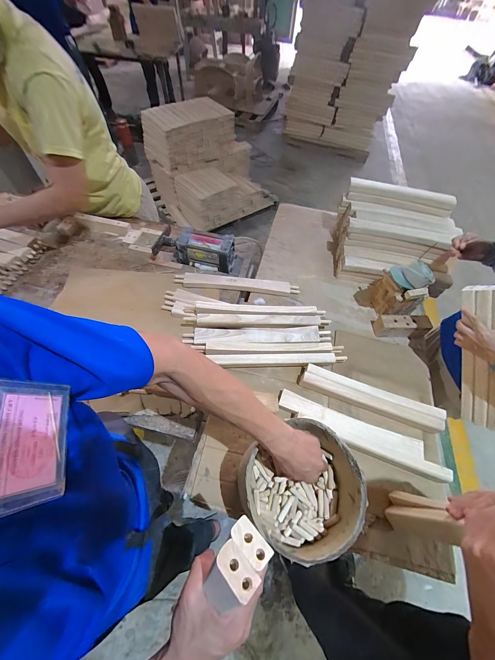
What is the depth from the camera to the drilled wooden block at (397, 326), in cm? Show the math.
Edges: (371, 326), (417, 326)
Physical size across the line of sight ≈ 14.8 cm
Apparent size = 417 - 371 = 46 px
Focal length ≈ 250 px
Distance from the camera = focal length × physical size / apparent size = 250 × 14.8 / 46 = 80.4 cm
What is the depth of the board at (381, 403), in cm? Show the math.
Edges: (301, 374), (445, 424)
Physical size across the line of sight ≈ 42.0 cm
Apparent size = √((445 - 301)² + (424 - 374)²) = 152 px
Distance from the camera = focal length × physical size / apparent size = 250 × 42.0 / 152 = 69.1 cm
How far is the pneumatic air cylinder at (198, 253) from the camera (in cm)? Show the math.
Edges: (155, 241), (235, 256)
Physical size across the line of sight ≈ 29.4 cm
Apparent size = √((235 - 155)² + (256 - 241)²) = 81 px
Distance from the camera = focal length × physical size / apparent size = 250 × 29.4 / 81 = 90.7 cm
